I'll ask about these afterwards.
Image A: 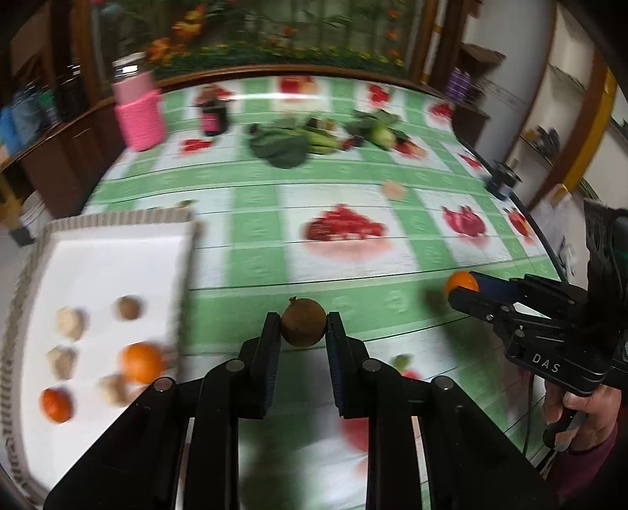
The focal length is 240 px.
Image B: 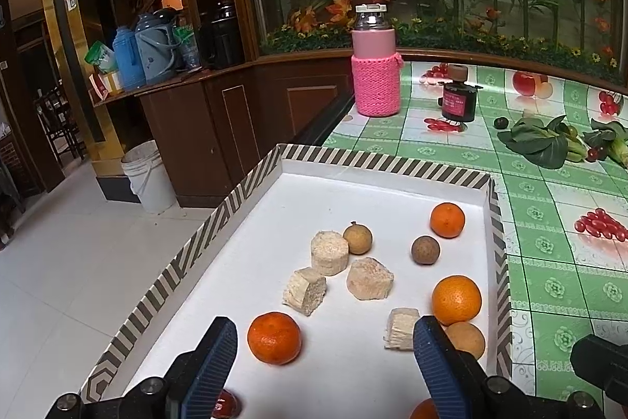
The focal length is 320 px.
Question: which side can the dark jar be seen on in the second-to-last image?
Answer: left

